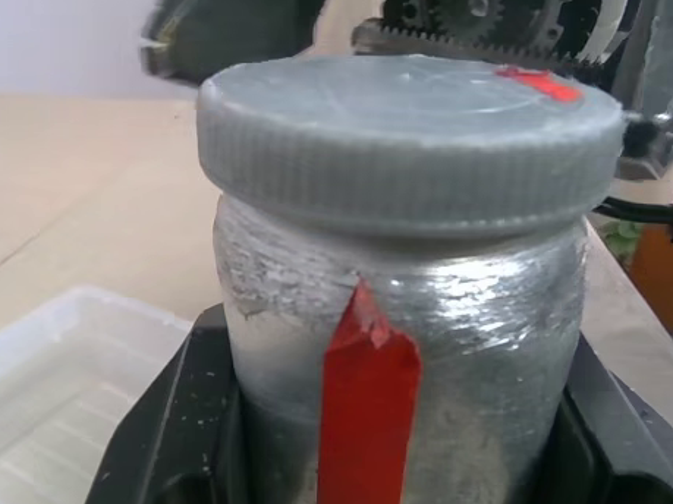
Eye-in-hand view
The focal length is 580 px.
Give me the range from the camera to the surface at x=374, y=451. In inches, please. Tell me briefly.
The surface at x=374, y=451 appears at a camera distance of 2.4 in.
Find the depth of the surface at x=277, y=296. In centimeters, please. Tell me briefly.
The range from the camera to the surface at x=277, y=296 is 6.1 cm.
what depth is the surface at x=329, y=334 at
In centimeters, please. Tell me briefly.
The surface at x=329, y=334 lies at roughly 5.9 cm from the camera.
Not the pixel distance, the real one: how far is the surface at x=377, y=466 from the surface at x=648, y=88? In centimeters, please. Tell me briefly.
From the surface at x=377, y=466 to the surface at x=648, y=88 it is 5.6 cm.
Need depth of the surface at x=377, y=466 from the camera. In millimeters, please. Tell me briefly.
The distance between the lens and the surface at x=377, y=466 is 61 mm.
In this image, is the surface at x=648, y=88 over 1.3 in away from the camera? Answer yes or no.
yes
